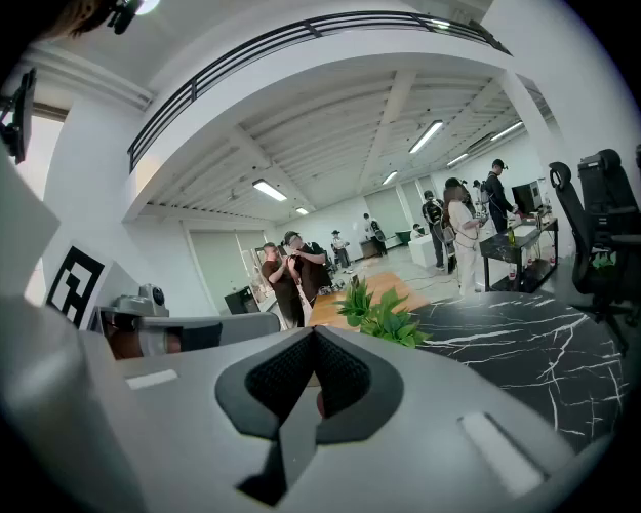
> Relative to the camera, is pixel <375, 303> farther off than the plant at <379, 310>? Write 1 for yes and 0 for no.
1
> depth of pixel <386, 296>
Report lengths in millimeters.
417 millimeters
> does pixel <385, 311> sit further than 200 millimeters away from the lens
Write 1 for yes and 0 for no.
1
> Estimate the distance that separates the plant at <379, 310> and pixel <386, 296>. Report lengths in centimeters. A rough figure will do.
5 centimeters
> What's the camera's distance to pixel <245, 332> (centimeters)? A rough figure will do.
10 centimeters
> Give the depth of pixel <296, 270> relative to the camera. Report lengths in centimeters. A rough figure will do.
202 centimeters
